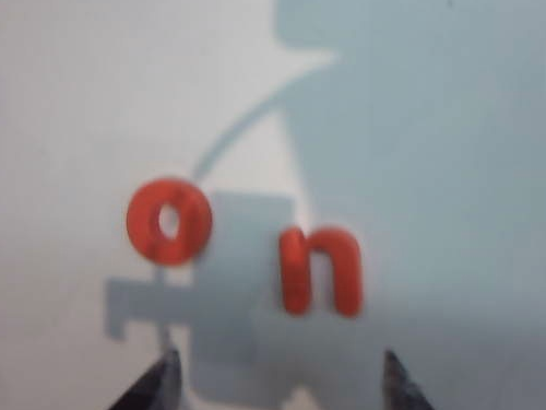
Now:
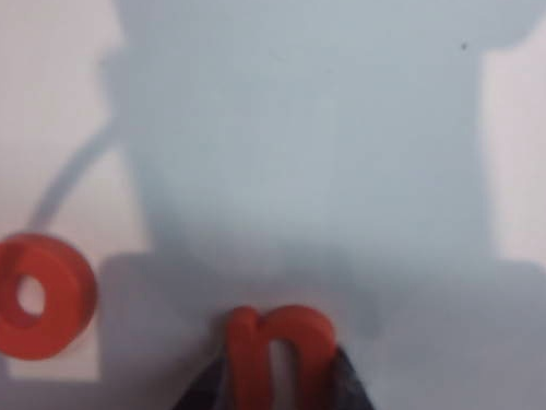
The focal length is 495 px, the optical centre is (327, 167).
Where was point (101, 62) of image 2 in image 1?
[215, 72]
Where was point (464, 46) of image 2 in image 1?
[430, 33]
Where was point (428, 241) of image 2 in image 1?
[424, 162]
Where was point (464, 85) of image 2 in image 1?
[434, 57]
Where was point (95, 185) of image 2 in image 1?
[215, 147]
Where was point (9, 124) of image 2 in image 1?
[165, 115]
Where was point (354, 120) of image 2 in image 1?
[367, 88]
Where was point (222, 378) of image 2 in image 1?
on the gripper
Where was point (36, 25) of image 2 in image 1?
[178, 56]
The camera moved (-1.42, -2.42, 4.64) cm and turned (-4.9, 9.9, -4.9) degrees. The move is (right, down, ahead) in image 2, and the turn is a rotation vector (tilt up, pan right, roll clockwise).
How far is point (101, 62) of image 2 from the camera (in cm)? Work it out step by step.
In image 1: (215, 72)
Lens distortion: small
Corrected for the turn = (215, 72) rotated by (4.9, -9.9, 4.9) degrees = (128, 7)
Shift in y = 7 - 62 = -55 px
Pixels from centre = 7 - 167 = -160 px
Depth = (focal length * move down - pixels from centre * move ahead) / shift = (495 * (-2.42) - (-160) * 4.64) / (-55) = (-1197.9 - (-742.4)) / (-55) = -455.5 / (-55) = 8.3 cm
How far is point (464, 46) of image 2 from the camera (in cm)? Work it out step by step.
In image 1: (430, 33)
Lens distortion: small
Corrected for the turn = (430, 33) rotated by (4.9, -9.9, 4.9) degrees = (357, -4)
Shift in x = 357 - 464 = -107 px
Pixels from centre = 357 - 327 = 30 px
Depth = (focal length * move right - pixels from centre * move ahead) / shift = (495 * (-1.42) - 30 * 4.64) / (-107) = (-702.9 - 139.2) / (-107) = -842.1 / (-107) = 7.9 cm
